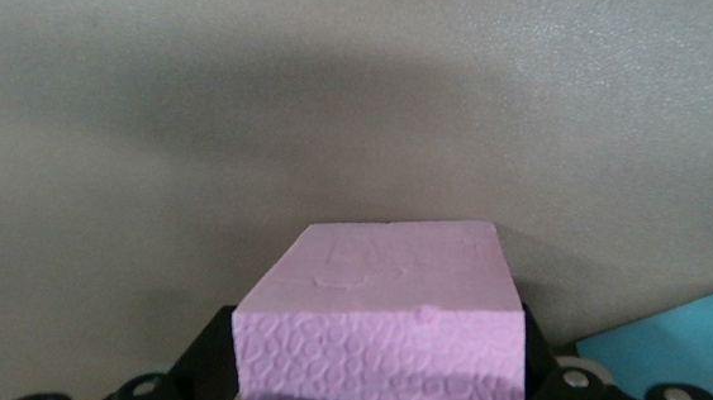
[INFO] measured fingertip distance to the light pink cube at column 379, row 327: 69 millimetres
